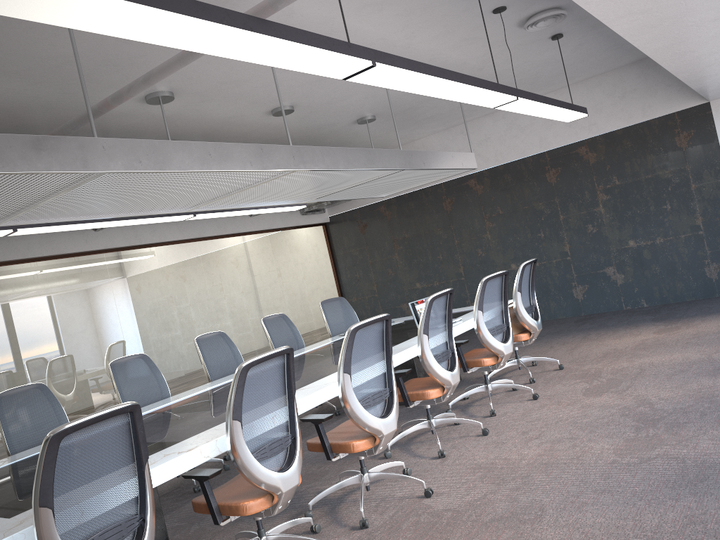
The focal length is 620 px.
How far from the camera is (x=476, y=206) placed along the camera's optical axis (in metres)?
10.1

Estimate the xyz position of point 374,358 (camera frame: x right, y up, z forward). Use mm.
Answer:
(91, -559, 3916)

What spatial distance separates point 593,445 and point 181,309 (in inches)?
253

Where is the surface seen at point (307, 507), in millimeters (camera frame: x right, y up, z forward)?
(-346, -1569, 4124)

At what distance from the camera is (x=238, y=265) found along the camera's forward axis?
10.0 metres

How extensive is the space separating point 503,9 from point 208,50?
11.9 feet

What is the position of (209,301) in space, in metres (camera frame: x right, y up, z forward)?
(-2.27, -0.48, 9.39)

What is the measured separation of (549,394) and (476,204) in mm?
5123

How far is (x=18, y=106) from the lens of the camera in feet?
16.5

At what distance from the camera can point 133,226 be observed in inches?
332

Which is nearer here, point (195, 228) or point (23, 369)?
point (23, 369)

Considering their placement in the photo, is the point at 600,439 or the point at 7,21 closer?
the point at 7,21

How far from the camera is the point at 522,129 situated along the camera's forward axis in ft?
31.3

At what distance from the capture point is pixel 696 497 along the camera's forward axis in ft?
10.0

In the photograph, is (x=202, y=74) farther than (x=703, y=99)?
No

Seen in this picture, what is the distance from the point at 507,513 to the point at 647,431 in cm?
133

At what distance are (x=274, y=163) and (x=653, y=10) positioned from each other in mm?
2607

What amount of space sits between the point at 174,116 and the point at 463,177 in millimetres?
5340

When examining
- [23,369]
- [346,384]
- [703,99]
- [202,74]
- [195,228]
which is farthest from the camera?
[195,228]

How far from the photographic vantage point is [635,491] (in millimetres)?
3269

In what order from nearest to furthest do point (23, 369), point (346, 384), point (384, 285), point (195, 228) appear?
point (346, 384) → point (23, 369) → point (195, 228) → point (384, 285)

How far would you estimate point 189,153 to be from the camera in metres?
3.92

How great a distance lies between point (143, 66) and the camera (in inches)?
189
